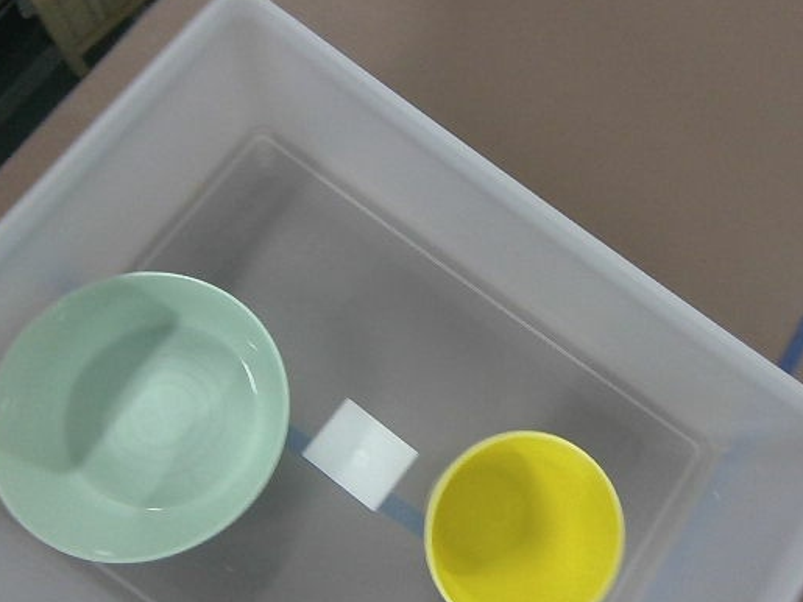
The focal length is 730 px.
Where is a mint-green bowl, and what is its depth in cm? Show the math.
Position in the image: (139, 418)
Edge pixels: (136, 273), (136, 560)
Apparent size = 560 - 273 = 287 px
True size: about 12.3 cm
Depth = focal length * true size / apparent size = 730 * 12.3 / 287 = 31.3 cm
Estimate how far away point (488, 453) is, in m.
0.334
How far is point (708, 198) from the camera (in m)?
0.409
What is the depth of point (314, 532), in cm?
34.2
